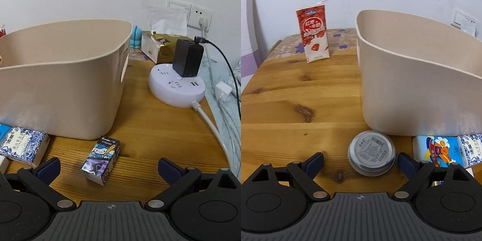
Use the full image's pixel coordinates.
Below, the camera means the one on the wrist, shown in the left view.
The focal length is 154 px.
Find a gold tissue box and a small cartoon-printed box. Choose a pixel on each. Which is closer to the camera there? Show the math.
Gold tissue box: at (160, 47), depth ≈ 31.6 cm
Small cartoon-printed box: at (101, 161), depth ≈ 15.6 cm
Compare the depths: 15.6 < 31.6
Closer: small cartoon-printed box
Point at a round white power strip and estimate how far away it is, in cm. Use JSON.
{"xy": [176, 85], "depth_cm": 23.9}
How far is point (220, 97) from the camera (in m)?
0.348
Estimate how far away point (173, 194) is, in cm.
6.4
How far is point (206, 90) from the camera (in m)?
0.382
